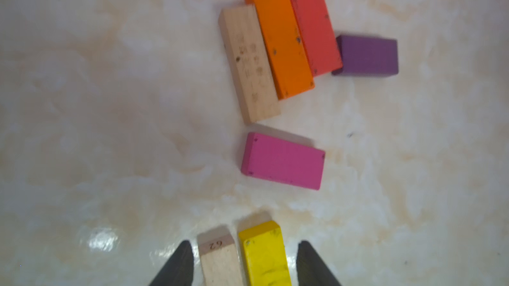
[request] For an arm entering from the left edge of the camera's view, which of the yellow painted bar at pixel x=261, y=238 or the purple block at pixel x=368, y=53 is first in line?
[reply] the yellow painted bar
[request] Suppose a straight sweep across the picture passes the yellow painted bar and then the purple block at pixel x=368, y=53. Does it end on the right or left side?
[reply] right
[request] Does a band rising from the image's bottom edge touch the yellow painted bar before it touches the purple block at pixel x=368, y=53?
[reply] yes
